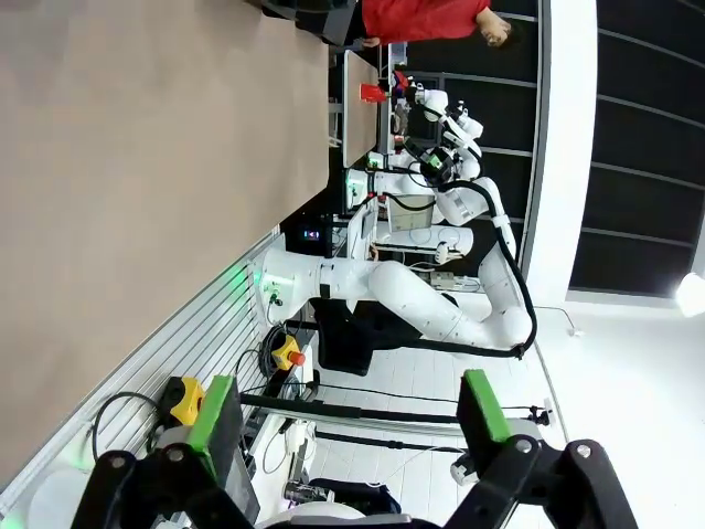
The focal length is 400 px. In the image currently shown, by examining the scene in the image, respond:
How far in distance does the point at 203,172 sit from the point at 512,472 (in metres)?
0.49

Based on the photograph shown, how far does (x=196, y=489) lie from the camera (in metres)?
0.09

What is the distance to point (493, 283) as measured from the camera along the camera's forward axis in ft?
3.43

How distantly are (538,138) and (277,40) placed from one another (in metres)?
4.26

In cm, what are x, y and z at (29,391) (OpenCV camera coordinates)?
(-25.4, 9.8, 22.8)

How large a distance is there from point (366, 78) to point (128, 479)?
261.6 cm

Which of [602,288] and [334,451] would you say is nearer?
[334,451]

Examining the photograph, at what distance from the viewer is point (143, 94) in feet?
1.14

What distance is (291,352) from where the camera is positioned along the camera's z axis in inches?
44.52

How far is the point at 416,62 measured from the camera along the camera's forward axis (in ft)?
13.78

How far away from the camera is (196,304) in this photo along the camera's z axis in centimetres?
74.0

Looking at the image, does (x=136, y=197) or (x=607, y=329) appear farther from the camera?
(x=607, y=329)

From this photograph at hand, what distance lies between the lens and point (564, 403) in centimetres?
291.9

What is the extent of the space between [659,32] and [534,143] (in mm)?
2180

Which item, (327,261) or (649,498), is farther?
(649,498)

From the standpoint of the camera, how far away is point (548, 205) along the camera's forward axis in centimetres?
418.6

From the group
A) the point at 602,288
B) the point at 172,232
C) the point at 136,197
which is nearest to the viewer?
the point at 136,197

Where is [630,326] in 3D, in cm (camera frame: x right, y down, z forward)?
(323.0, 70.3, 382.8)

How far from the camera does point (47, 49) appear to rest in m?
0.21

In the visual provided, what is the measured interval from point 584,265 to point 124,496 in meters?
5.18

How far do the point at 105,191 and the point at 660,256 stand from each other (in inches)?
219.23

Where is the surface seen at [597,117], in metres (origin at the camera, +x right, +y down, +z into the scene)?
(2.705, -1.634, 3.644)

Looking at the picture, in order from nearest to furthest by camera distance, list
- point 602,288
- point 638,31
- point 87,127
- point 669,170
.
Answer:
1. point 87,127
2. point 638,31
3. point 669,170
4. point 602,288
